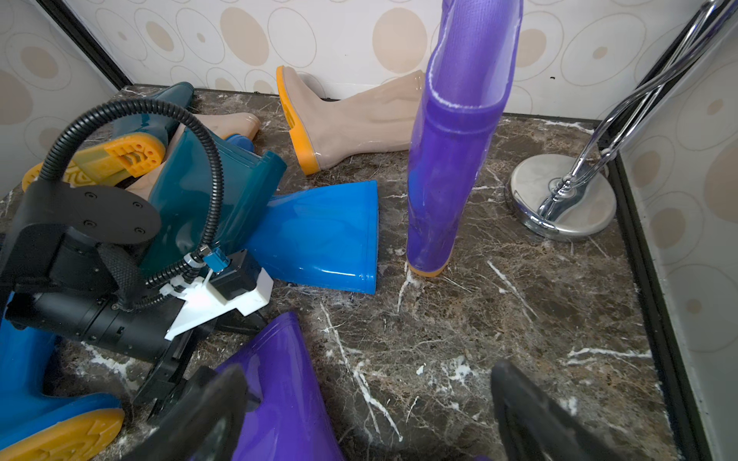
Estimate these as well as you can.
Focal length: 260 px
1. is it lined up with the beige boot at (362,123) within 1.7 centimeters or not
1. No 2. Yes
1
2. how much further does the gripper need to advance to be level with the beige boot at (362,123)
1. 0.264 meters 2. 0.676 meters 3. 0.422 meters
3
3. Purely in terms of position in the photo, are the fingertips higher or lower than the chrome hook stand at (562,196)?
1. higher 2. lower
2
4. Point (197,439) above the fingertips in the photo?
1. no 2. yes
1
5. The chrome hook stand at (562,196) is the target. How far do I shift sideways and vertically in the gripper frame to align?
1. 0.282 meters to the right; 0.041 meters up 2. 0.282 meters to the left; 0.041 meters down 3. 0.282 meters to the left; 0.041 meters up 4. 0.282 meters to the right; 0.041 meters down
4
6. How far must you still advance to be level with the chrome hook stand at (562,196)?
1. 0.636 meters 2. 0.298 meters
2
